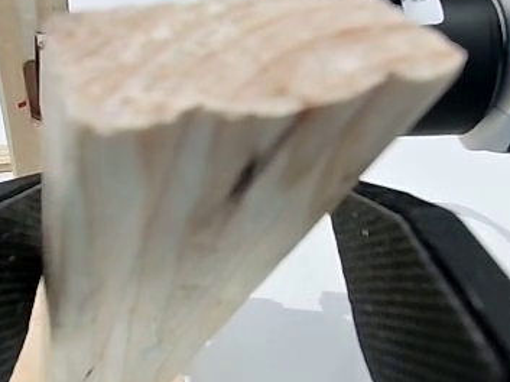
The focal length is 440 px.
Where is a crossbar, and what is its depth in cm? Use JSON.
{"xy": [197, 193], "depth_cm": 6.3}
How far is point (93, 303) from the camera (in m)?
0.08
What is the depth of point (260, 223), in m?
0.07
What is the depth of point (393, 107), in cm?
6.1
